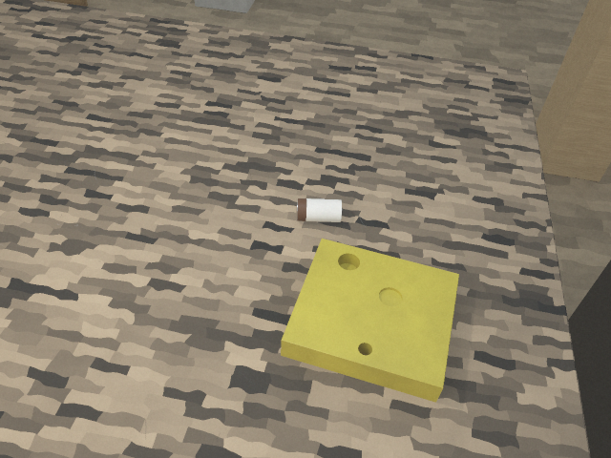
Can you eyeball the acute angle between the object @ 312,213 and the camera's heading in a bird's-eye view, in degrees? 87°
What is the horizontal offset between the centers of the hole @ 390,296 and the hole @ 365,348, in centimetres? 6.5cm
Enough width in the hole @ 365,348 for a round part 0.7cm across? Yes
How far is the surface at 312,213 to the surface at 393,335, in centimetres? 17.7cm
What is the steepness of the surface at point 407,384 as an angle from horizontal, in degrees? 90°
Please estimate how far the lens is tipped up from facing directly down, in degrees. 44°
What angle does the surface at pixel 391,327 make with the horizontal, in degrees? 0°
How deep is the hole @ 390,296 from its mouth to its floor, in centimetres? 0.4cm
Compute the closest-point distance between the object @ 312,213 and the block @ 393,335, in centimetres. 4.3cm
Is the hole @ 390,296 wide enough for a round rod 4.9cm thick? No
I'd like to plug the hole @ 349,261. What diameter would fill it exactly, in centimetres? 2.2cm
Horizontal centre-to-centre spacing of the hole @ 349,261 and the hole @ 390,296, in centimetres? 5.7cm
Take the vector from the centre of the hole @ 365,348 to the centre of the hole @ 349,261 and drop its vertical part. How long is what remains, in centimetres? 10.1cm
